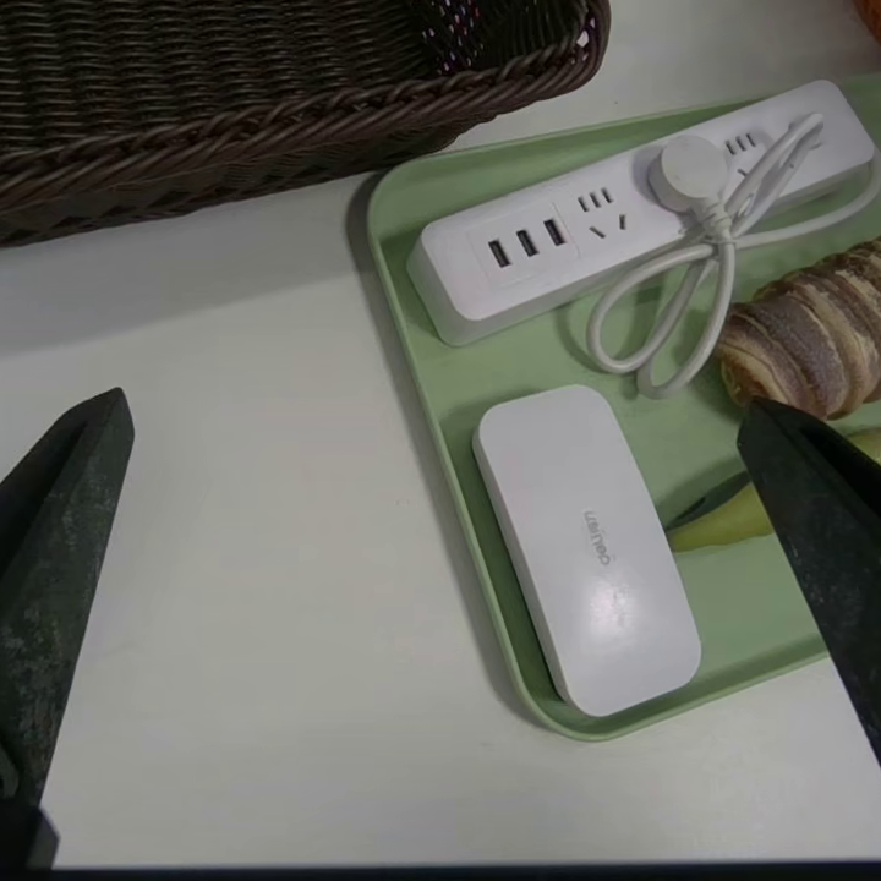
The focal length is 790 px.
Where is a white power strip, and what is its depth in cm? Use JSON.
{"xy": [537, 246], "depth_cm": 34.1}
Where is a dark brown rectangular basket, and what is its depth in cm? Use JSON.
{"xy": [15, 120], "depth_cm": 34.2}
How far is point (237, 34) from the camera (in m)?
0.37
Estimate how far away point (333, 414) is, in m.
0.34
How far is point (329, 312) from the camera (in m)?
0.35
